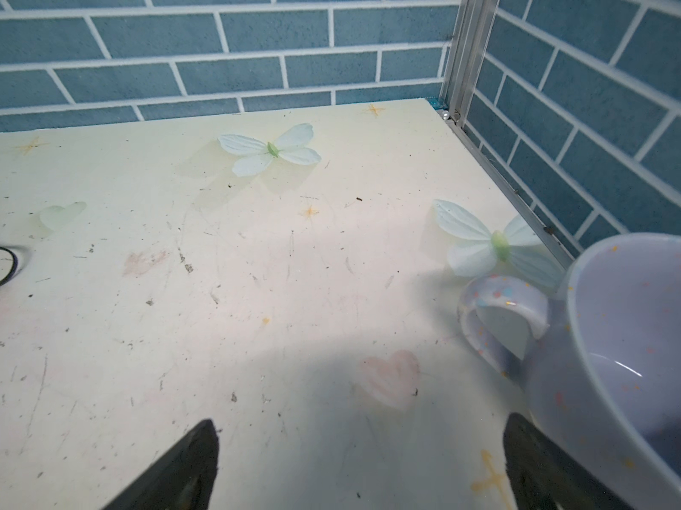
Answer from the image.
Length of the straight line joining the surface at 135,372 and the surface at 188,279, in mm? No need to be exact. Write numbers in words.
Sixty-four millimetres
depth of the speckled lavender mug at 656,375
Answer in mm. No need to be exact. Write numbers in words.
One hundred forty millimetres
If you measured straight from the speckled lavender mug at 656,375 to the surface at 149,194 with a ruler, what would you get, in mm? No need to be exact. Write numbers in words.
Three hundred eighty-four millimetres
